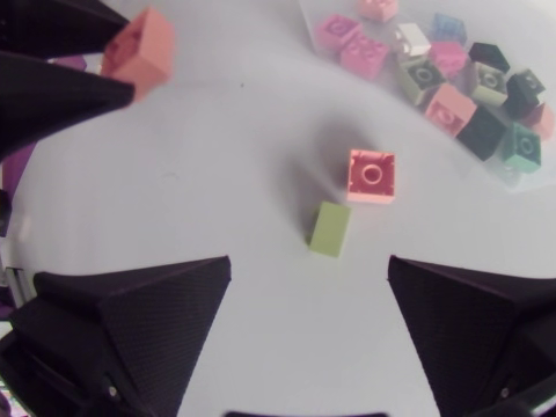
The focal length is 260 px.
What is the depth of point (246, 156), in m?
0.20
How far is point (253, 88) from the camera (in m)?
0.22
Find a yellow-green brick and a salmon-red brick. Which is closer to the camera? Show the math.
Yellow-green brick: pixel (329, 227), depth ≈ 15.4 cm
Salmon-red brick: pixel (370, 174), depth ≈ 17.4 cm
Compare the depths: 15.4 < 17.4
Closer: yellow-green brick
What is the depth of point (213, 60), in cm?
23.8
